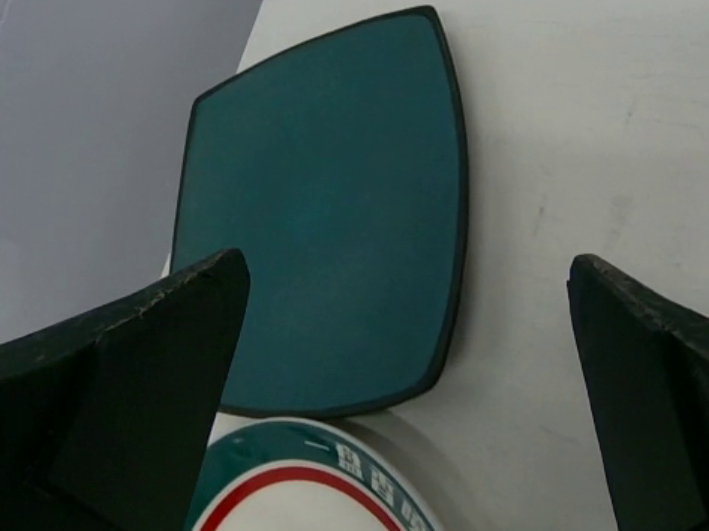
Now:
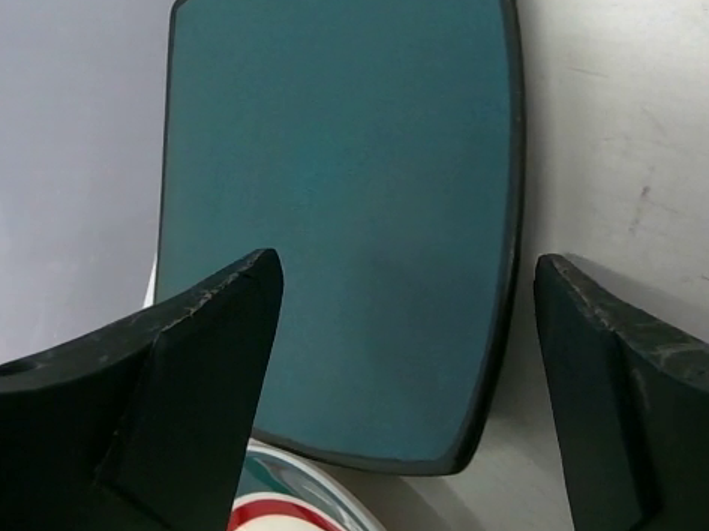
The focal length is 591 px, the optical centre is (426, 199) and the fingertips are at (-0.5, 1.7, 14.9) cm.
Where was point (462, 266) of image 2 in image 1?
[427, 261]
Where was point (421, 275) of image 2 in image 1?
[395, 273]
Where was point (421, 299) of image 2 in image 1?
[396, 288]
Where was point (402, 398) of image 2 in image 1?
[383, 355]
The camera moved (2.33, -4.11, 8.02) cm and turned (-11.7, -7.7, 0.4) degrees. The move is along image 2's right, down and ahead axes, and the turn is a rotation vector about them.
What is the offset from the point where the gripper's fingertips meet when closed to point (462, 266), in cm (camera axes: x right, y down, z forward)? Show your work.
Match in image 1: (427, 261)
Lens distortion: small
Corrected for the turn = (427, 261) rotated by (11.7, 7.7, -0.4) degrees = (507, 139)
Parallax in y = 139 - 266 = -127 px
Pixels from centre = 139 - 199 = -60 px
Depth = (focal length · move down - pixels from centre · move ahead) / parallax = (591 · (-4.11) - (-60) · 8.02) / (-127) = (-2429.01 - (-481.2)) / (-127) = -1947.81 / (-127) = 15.3 cm
Right of the camera = (x - centre x) · depth / focal length = (462 - 426) · 15.3 / 591 = 0.9 cm
Down from the camera = (y - centre y) · depth / focal length = (266 - 199) · 15.3 / 591 = 1.7 cm
From the fingertips = (right, down, depth) - fingertips = (0.9, 1.7, 15.3) - (-0.5, 1.7, 14.9) = (1.4, 0.0, 0.4) cm
Between the fingers? yes
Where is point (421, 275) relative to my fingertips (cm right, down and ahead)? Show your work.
Match in image 1: (395, 273)
Lens distortion: small
Corrected for the turn = (395, 273) rotated by (11.7, 7.7, -0.4) degrees = (475, 152)
Parallax in y = 152 - 275 = -123 px
Pixels from centre = 152 - 199 = -47 px
Depth = (focal length · move down - pixels from centre · move ahead) / parallax = (591 · (-4.11) - (-47) · 8.02) / (-123) = (-2429.01 - (-376.94)) / (-123) = -2052.07 / (-123) = 16.7 cm
Right of the camera = (x - centre x) · depth / focal length = (421 - 426) · 16.7 / 591 = -0.1 cm
Down from the camera = (y - centre y) · depth / focal length = (275 - 199) · 16.7 / 591 = 2.1 cm
From the fingertips = (right, down, depth) - fingertips = (-0.1, 2.1, 16.7) - (-0.5, 1.7, 14.9) = (0.4, 0.4, 1.8) cm
Between the fingers? maybe
